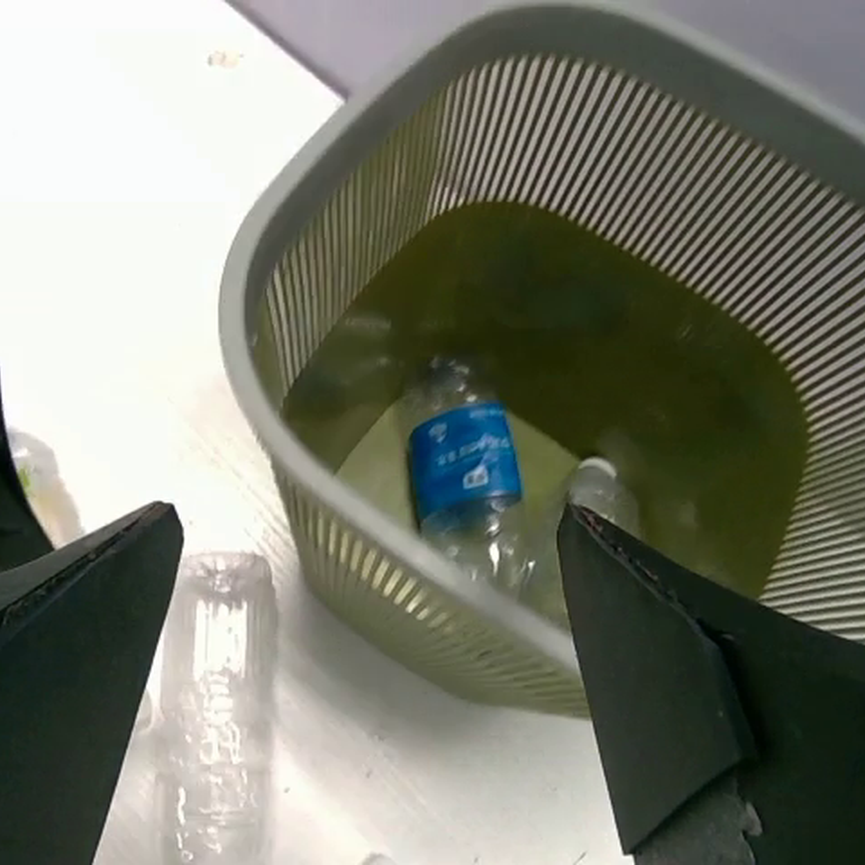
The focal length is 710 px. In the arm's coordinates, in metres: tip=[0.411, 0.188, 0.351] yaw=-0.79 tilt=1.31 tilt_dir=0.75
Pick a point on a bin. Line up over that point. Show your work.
Bin: pixel (705, 283)
Where the gripper would land: (315, 680)
Gap right in the image ≈ 0.179 m
Gap up in the image ≈ 0.175 m
Image right, in the arm's axes = (cos(yaw), sin(yaw)) = (cos(-0.79), sin(-0.79)) = (0.704, -0.710)
Image up, in the arm's axes = (-sin(yaw), cos(yaw)) = (0.710, 0.704)
Move = gap right × image right + gap up × image up = 0.179 × (0.704, -0.710) + 0.175 × (0.710, 0.704) = (0.250, -0.004) m
New position = tip + move = (0.411, 0.188) + (0.250, -0.004) = (0.661, 0.184) m
Length of the move = √(0.250² + (-0.004)²) = 0.250 m
Already lined up (within 0.02 m)? 0.250 ≥ 0.02, so no
